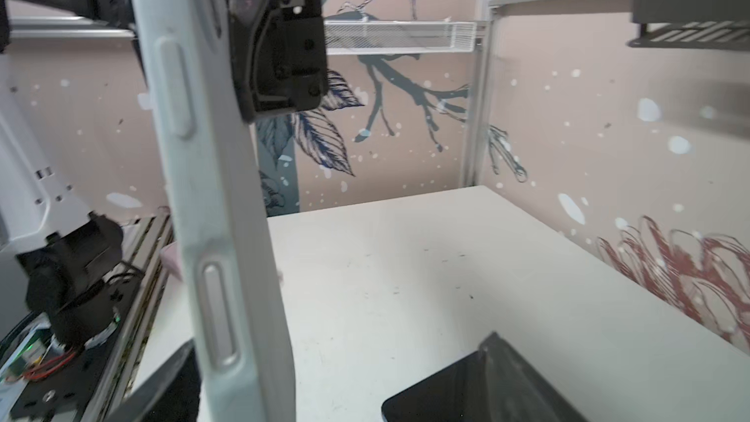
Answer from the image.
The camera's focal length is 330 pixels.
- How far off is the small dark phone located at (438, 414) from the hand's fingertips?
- 31.9 cm
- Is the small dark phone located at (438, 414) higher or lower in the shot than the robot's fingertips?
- lower
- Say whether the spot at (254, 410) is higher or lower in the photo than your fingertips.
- lower
